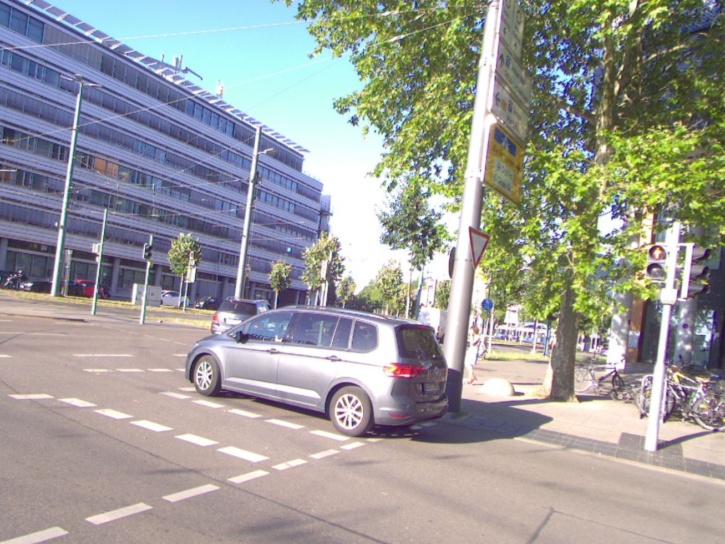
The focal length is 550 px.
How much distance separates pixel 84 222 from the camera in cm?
5437

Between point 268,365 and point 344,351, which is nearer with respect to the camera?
point 344,351

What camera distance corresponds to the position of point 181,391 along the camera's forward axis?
8819mm

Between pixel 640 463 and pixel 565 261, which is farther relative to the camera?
pixel 565 261

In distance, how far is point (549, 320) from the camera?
12.3 meters

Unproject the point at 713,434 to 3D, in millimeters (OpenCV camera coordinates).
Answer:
(6819, 3075, 11085)

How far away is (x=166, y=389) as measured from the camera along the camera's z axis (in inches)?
344

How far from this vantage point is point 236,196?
74.2 metres

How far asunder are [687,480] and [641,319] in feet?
103

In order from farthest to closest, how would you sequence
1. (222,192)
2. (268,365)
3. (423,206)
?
(222,192) > (423,206) > (268,365)

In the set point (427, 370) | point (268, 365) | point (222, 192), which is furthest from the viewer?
point (222, 192)

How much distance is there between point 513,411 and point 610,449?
257 centimetres

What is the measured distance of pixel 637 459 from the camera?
8.50 metres

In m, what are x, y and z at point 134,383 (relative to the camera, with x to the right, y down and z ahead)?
(-3.82, 1.80, 8.79)

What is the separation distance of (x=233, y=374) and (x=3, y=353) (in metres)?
5.29

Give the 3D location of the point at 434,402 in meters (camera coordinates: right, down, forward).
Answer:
(0.94, 1.66, 7.24)

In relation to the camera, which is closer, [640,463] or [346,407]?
[346,407]

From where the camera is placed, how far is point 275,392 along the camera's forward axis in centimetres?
780

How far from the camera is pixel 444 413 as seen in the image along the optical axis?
7.24 meters

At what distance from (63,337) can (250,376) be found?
8.66 m

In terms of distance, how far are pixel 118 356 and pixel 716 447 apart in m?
12.0

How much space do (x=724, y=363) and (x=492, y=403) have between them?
1099 inches

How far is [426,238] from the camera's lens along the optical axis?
24.7 meters
